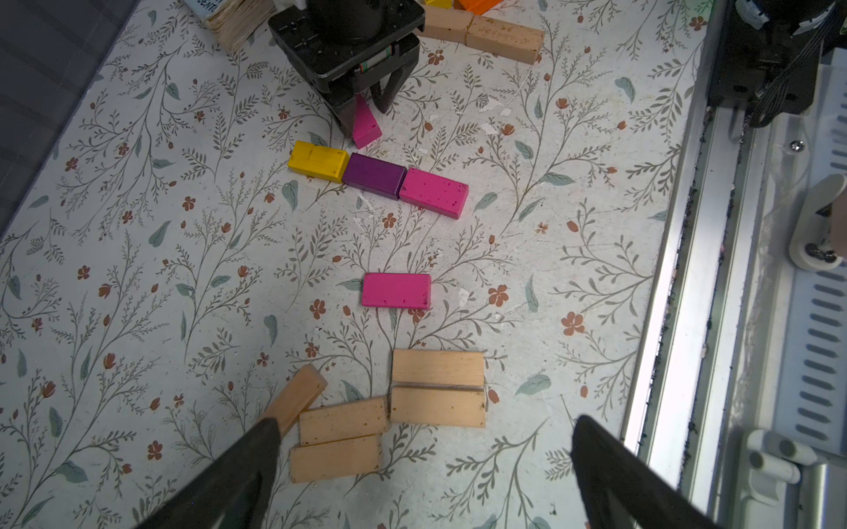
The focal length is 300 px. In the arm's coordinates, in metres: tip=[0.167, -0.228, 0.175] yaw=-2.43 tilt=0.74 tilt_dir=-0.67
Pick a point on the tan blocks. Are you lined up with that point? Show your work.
Tan blocks: at (438, 395)
Where the gripper would land if it went straight down: (455, 380)
Error right in the image ≈ -0.014 m
Error up in the image ≈ -0.010 m
Image right, in the arm's axes = (cos(yaw), sin(yaw)) = (cos(-2.43), sin(-2.43)) = (-0.757, -0.653)
Image up, in the arm's axes = (-sin(yaw), cos(yaw)) = (0.653, -0.757)
Move = error right · image right + error up · image up = -0.014 · (-0.757, -0.653) + (-0.010) · (0.653, -0.757) = (0.004, 0.017) m
New position = tip + move = (0.167, -0.228) + (0.004, 0.017) = (0.171, -0.211) m
Distance to move = √(0.004² + 0.017²) = 0.017 m
Lined up (within 0.02 m)? 0.017 < 0.02, so yes
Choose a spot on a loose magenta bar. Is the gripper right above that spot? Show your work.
Loose magenta bar: at (396, 290)
Where the gripper would land if it went straight down: (455, 380)
Error right in the image ≈ -0.049 m
Error up in the image ≈ 0.070 m
Image right, in the arm's axes = (cos(yaw), sin(yaw)) = (cos(-2.43), sin(-2.43)) = (-0.757, -0.653)
Image up, in the arm's axes = (-sin(yaw), cos(yaw)) = (0.653, -0.757)
Move = error right · image right + error up · image up = -0.049 · (-0.757, -0.653) + 0.070 · (0.653, -0.757) = (0.083, -0.021) m
New position = tip + move = (0.167, -0.228) + (0.083, -0.021) = (0.250, -0.249) m
Distance to move = √(0.083² + (-0.021)²) = 0.086 m
Lined up (within 0.02 m)? 0.086 ≥ 0.02, so no
